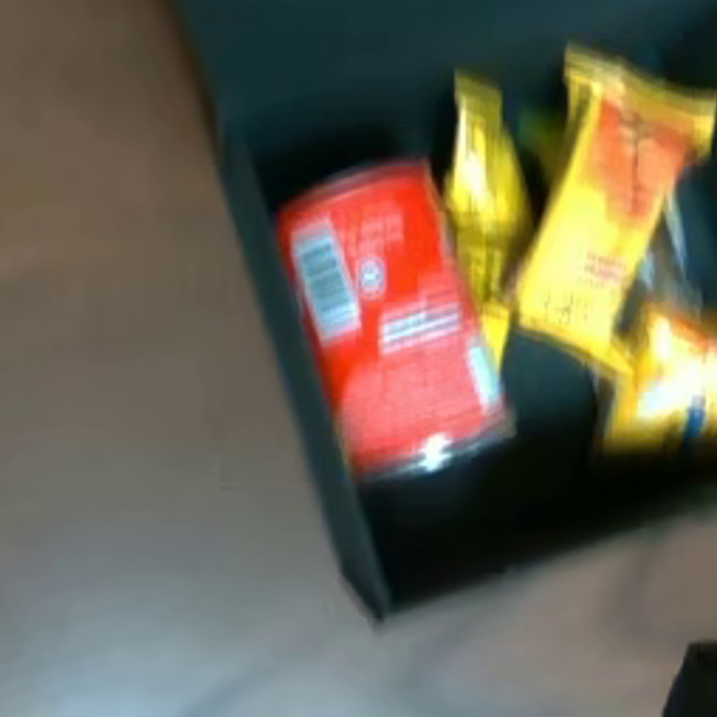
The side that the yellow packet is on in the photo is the right.
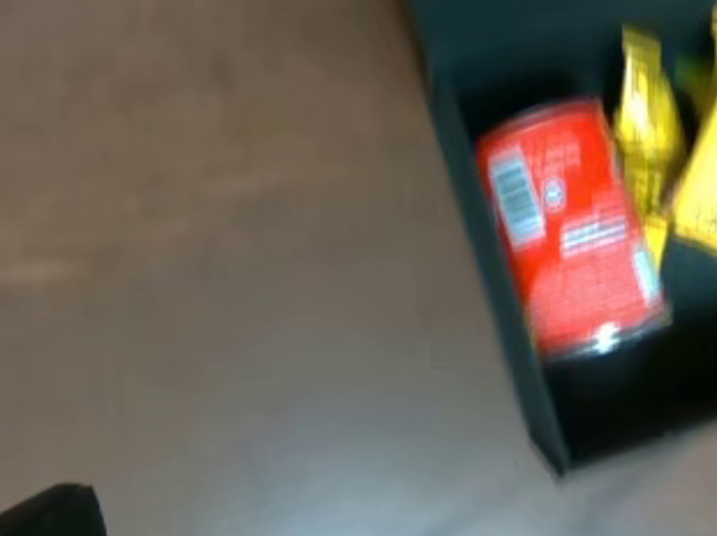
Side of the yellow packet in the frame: right.
